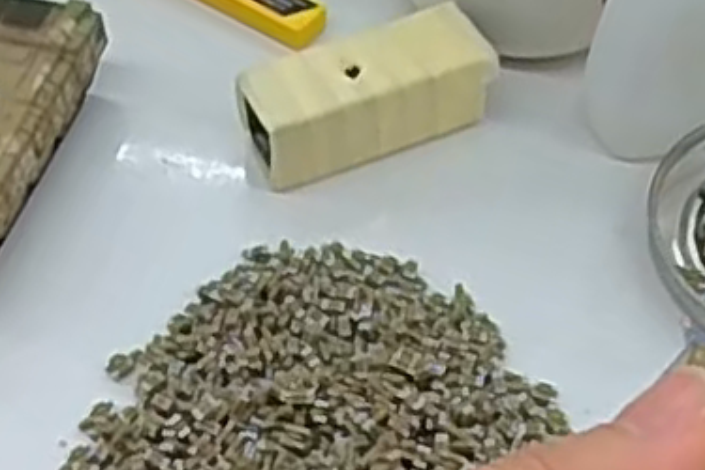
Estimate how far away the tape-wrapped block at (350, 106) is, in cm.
31.8
